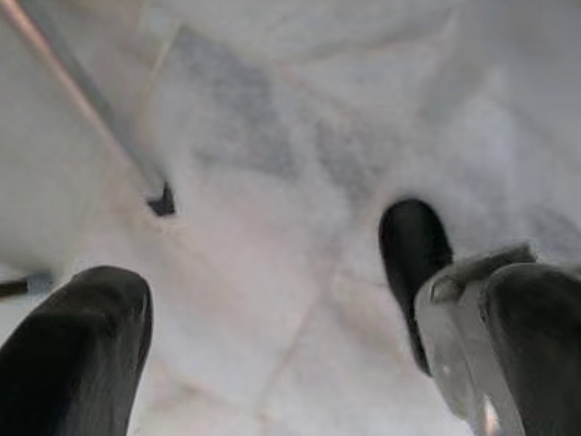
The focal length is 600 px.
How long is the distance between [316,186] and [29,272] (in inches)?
12.86

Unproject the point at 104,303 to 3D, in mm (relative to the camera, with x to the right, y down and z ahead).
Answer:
(-26, 12, 80)

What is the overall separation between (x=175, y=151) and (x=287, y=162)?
0.381 ft

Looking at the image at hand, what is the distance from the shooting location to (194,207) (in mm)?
617

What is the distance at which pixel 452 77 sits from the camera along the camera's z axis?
0.586 meters

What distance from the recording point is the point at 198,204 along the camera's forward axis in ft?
2.025

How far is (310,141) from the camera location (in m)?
0.604

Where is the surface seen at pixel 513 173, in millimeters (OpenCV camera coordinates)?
(219, -43, 587)

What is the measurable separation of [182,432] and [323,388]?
0.166m

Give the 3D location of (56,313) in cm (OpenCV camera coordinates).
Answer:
(-3.0, 1.2, 7.5)

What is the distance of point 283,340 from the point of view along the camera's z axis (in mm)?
622

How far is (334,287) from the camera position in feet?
2.012

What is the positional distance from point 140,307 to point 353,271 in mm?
527

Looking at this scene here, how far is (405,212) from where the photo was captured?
59.5cm

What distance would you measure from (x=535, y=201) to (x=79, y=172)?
1.524ft

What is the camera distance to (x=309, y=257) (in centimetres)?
61.3

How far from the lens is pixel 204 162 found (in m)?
0.613

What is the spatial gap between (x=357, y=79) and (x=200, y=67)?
15.8 centimetres
